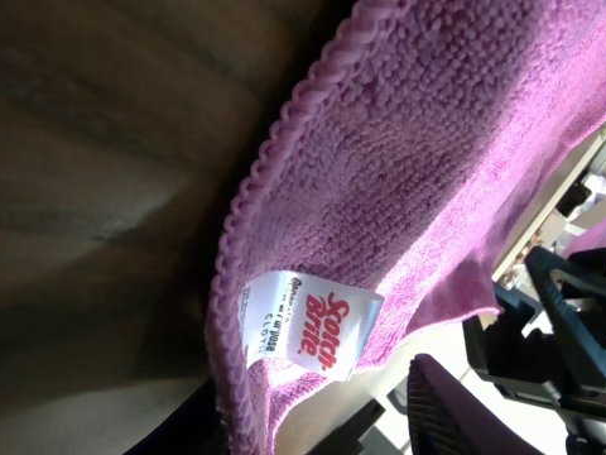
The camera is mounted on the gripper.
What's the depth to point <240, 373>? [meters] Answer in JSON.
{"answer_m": 0.068}
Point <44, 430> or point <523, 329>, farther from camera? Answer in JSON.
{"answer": "point <523, 329>"}
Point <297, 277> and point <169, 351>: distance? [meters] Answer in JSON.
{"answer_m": 0.025}
